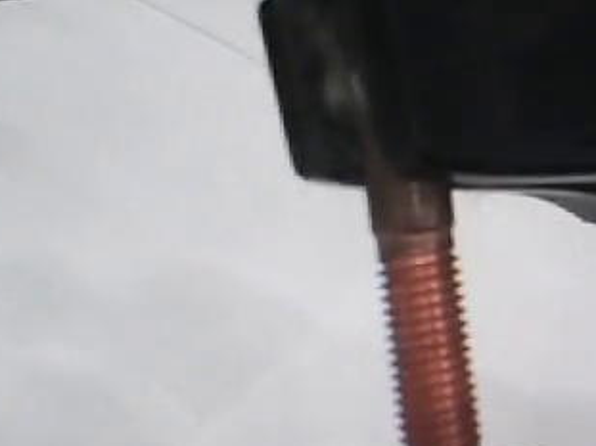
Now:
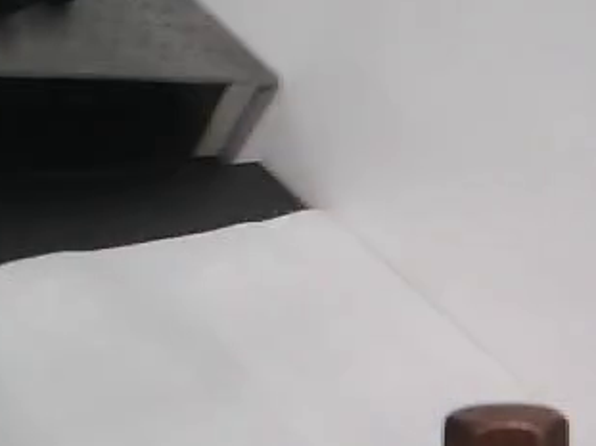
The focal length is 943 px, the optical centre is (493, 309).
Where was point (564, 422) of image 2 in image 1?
moved
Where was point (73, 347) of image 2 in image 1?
out of view
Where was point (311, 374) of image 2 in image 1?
[107, 136]
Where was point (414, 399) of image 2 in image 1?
[240, 147]
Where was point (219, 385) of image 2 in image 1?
out of view
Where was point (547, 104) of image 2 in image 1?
out of view
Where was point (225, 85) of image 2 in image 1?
out of view
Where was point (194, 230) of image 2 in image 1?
out of view
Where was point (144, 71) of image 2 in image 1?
out of view
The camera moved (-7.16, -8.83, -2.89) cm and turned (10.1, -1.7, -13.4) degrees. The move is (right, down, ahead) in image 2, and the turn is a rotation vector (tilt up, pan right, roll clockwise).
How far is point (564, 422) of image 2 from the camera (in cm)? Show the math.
Same point in image 1: it moved, so can't triangulate
Estimated depth ≈ 11.7 cm
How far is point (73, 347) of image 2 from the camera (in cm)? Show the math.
Same point in image 1: out of view, so can't triangulate
Estimated depth ≈ 47.8 cm
